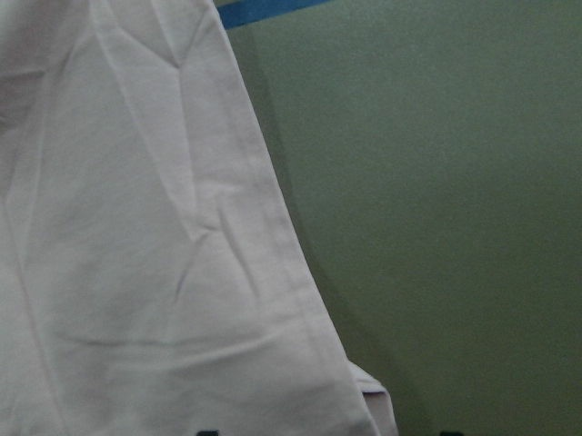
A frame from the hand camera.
> I want to know how far pixel x=293, y=373 is from the camera. Measure in mm. Just the number.
153
> How far are pixel x=479, y=374 and pixel x=138, y=163 from each other? Measure in mm. Just the number.
149
> How much distance separates the camera from pixel x=299, y=282? Measure in mm. Just the number.
158
> camera to pixel x=235, y=342 distance pls
Measure in mm. Just the number.
157
> What's the distance to pixel x=521, y=136 from the camera position? Measure in mm. Just the number.
150
